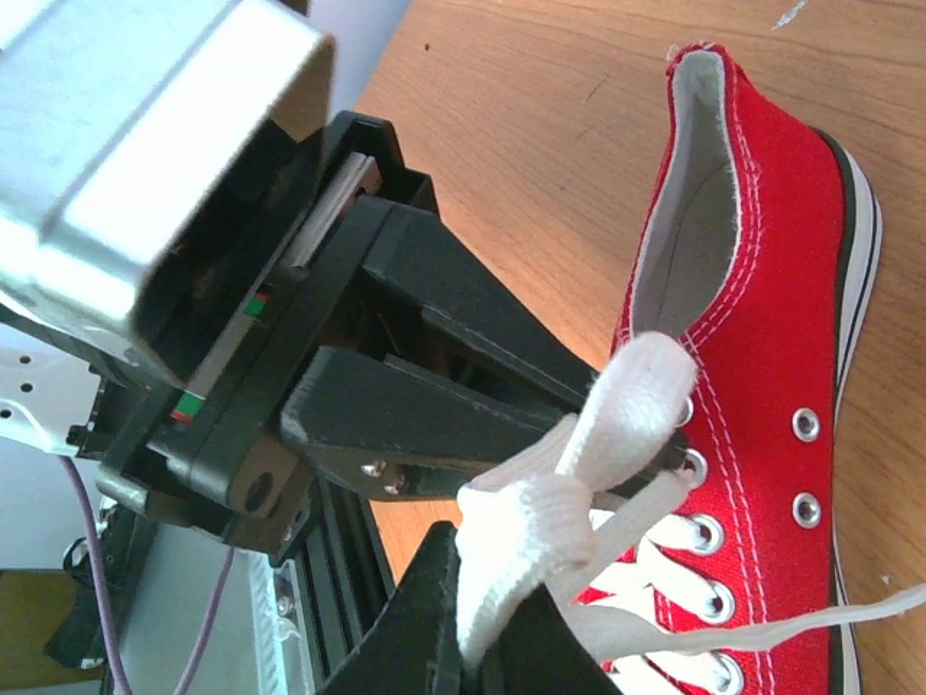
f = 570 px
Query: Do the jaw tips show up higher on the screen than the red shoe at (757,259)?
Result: no
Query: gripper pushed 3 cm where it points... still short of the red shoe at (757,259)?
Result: yes
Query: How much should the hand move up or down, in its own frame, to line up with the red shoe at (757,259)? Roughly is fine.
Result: 3 cm up
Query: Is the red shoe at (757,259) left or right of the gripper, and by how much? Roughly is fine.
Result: 7 cm right
